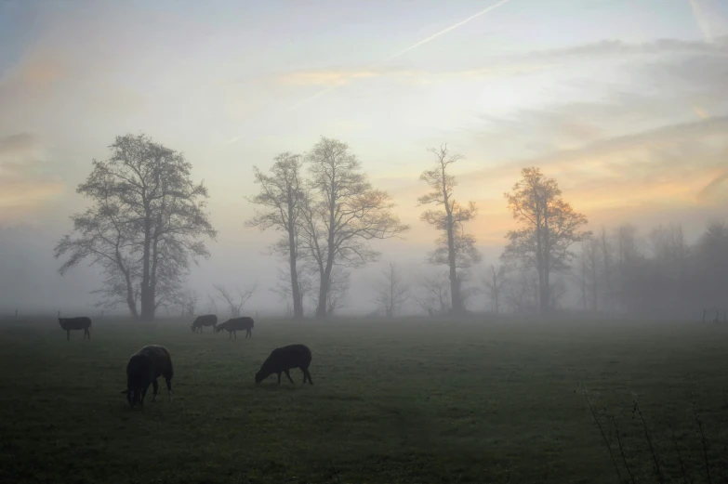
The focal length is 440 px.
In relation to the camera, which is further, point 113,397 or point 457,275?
point 457,275

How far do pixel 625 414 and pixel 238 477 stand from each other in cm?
1043

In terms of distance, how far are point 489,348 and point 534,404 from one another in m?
11.6

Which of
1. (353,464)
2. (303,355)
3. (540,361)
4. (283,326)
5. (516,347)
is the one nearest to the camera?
(353,464)

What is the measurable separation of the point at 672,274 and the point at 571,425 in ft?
233

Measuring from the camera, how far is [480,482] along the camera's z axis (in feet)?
28.6

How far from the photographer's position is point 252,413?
1270 centimetres

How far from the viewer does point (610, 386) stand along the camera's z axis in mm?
15516

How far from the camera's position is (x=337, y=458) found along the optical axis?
9773mm

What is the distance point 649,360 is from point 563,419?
1112 cm

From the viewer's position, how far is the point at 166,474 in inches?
351

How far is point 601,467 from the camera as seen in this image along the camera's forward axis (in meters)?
9.17

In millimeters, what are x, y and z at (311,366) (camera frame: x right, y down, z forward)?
(-2375, 5684, 20188)

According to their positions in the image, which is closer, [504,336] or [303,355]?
[303,355]

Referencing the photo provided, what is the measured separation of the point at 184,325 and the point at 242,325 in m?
10.6

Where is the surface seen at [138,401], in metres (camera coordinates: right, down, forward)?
(-6.85, 4.87, 13.47)

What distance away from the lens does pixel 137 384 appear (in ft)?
43.8

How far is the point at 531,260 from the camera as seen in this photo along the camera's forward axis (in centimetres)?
5416

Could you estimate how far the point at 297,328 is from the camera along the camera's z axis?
37469 millimetres

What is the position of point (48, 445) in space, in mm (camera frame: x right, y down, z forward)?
(-7156, 4623, 10047)

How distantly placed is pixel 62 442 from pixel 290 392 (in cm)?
679

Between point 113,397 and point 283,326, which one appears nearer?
point 113,397

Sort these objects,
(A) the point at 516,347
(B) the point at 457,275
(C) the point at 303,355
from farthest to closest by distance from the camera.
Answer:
(B) the point at 457,275 → (A) the point at 516,347 → (C) the point at 303,355
